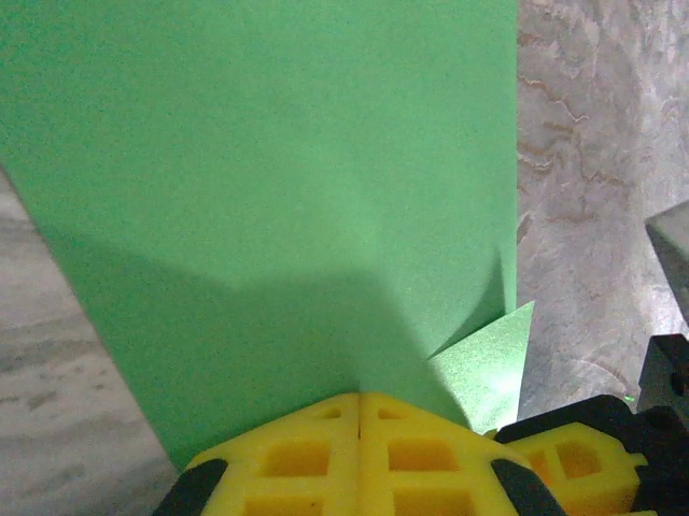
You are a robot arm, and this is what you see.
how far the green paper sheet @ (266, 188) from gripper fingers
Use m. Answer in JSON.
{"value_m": 0.055}

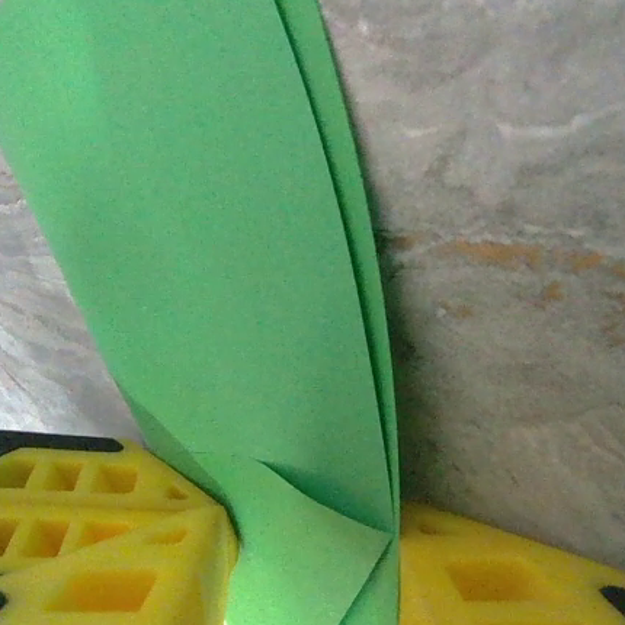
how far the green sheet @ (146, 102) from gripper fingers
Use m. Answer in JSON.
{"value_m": 0.077}

